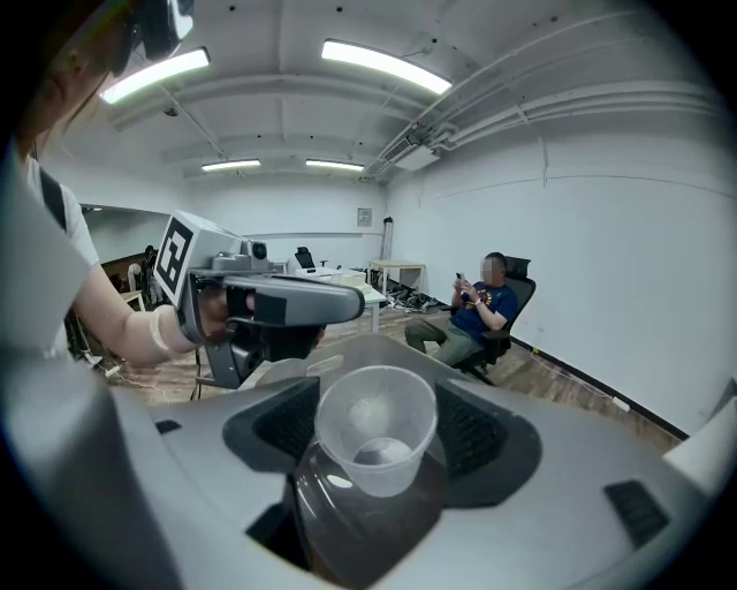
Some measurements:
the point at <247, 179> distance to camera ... 3.27 m
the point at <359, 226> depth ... 4.84 m
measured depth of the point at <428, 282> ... 3.55 m
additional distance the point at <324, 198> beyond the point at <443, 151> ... 1.61 m
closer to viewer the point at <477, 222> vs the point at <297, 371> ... the point at <297, 371>
